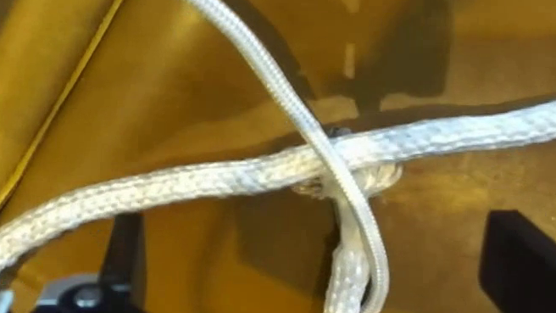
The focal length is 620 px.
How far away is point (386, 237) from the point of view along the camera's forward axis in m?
0.26

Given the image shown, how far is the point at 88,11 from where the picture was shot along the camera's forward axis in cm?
25.0

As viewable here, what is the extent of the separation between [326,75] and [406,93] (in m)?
0.03

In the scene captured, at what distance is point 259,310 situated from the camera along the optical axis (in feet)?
0.88

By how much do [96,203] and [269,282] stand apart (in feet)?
0.27

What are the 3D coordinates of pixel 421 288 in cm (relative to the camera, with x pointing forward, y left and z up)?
(26.2, -5.8, -5.4)

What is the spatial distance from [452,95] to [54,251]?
0.588 feet

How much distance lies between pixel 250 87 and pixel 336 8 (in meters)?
0.04

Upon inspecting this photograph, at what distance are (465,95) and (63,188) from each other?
171mm

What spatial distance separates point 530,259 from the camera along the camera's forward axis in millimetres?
144

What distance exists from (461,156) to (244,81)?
0.294ft

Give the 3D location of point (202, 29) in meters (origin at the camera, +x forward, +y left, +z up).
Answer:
(0.249, 0.031, 0.051)

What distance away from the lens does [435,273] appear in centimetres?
26.0

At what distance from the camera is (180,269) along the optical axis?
0.882 feet

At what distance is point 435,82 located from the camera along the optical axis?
0.25 metres

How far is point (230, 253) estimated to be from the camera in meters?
0.27

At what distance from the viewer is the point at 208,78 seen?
253 millimetres

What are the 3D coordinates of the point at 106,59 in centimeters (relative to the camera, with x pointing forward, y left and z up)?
(25.7, 7.2, 4.1)
